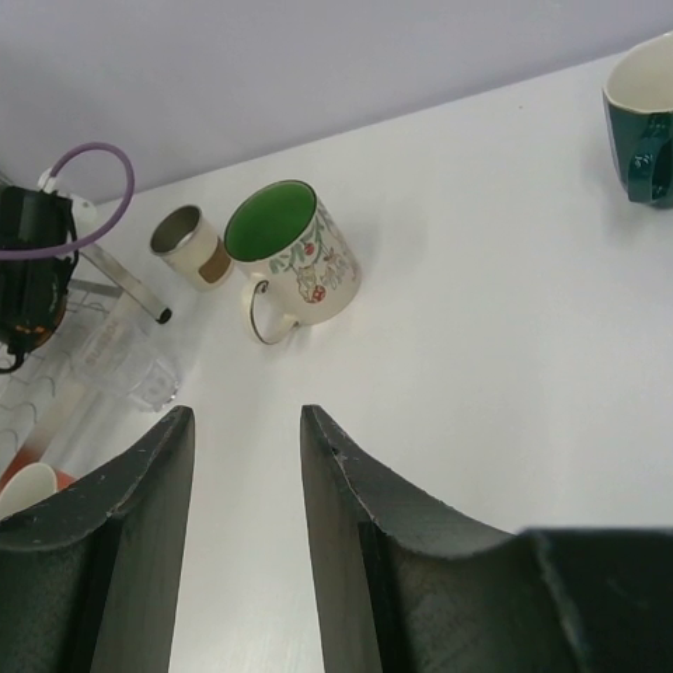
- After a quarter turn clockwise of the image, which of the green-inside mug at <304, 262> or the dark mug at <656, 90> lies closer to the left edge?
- the green-inside mug
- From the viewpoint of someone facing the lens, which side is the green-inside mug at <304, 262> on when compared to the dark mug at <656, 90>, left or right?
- right
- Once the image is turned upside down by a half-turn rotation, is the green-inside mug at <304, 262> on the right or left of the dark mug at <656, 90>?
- right
